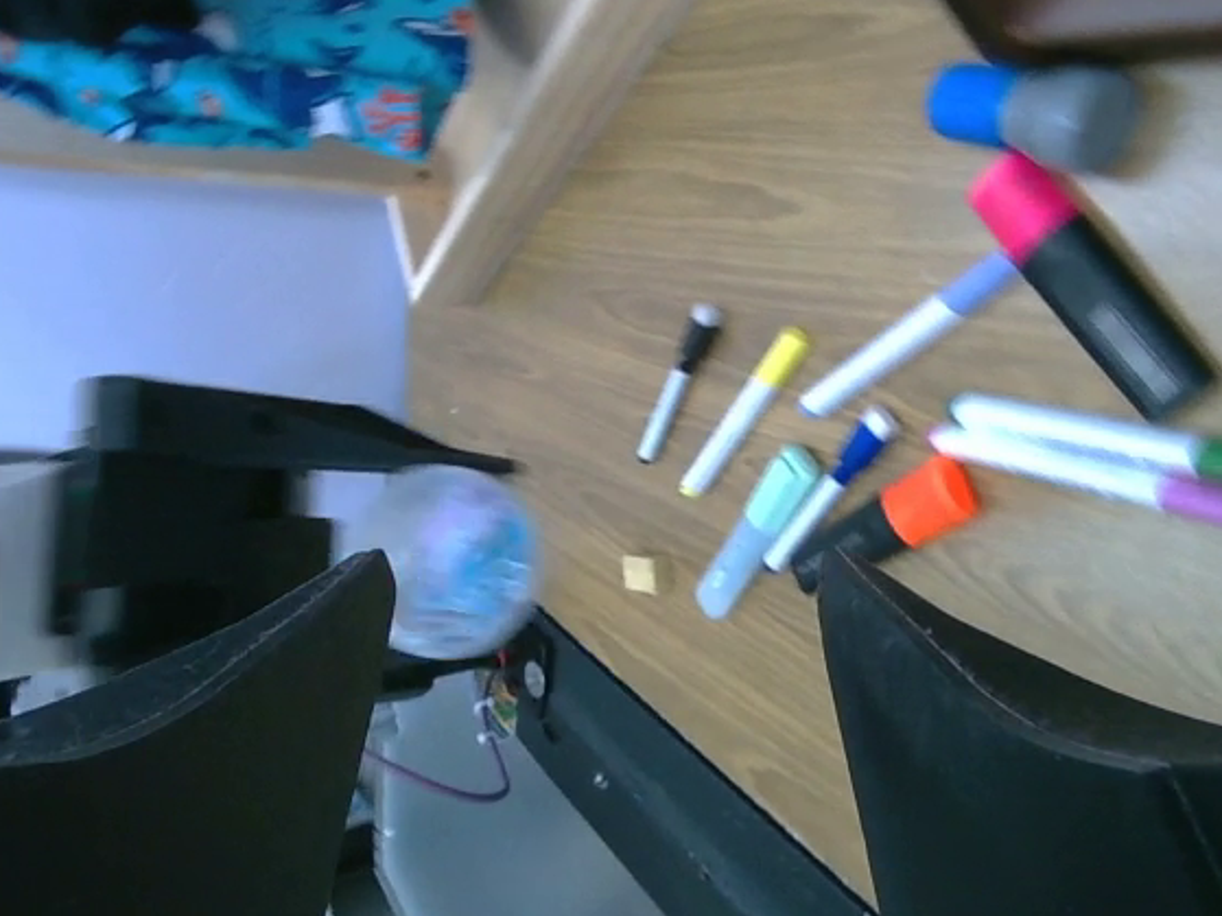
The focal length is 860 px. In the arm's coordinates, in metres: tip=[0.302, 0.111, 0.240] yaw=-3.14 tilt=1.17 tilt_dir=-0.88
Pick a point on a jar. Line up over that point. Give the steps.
Jar: pixel (453, 562)
Going straight down, the gripper lands at: (1190, 478)
Offset right in the picture ≈ -0.121 m
Offset up in the picture ≈ -0.023 m
Picture right, in the arm's axes = (cos(yaw), sin(yaw)) = (cos(-3.14), sin(-3.14)) = (-1.000, -0.002)
Picture up, in the arm's axes = (-sin(yaw), cos(yaw)) = (0.002, -1.000)
Move = offset right * picture right + offset up * picture up = -0.121 * (-1.000, -0.002) + (-0.023) * (0.002, -1.000) = (0.121, 0.023) m
Goal = tip + move = (0.302, 0.111) + (0.121, 0.023) = (0.423, 0.134) m
Distance to move = sqrt(0.121^2 + 0.023^2) = 0.123 m
Lined up already (within 0.02 m)? 0.123 >= 0.02, so no
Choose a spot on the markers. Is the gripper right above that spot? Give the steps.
Markers: pixel (1124, 460)
Going straight down, the gripper lands at: (1190, 478)
Offset right in the picture ≈ -0.022 m
Offset up in the picture ≈ 0.004 m
Picture right, in the arm's axes = (cos(yaw), sin(yaw)) = (cos(-3.14), sin(-3.14)) = (-1.000, -0.002)
Picture up, in the arm's axes = (-sin(yaw), cos(yaw)) = (0.002, -1.000)
Move = offset right * picture right + offset up * picture up = -0.022 * (-1.000, -0.002) + 0.004 * (0.002, -1.000) = (0.022, -0.004) m
Goal = tip + move = (0.302, 0.111) + (0.022, -0.004) = (0.324, 0.107) m
Distance to move = sqrt(0.022^2 + (-0.004)^2) = 0.022 m
Lined up (within 0.02 m)? 0.022 >= 0.02, so no
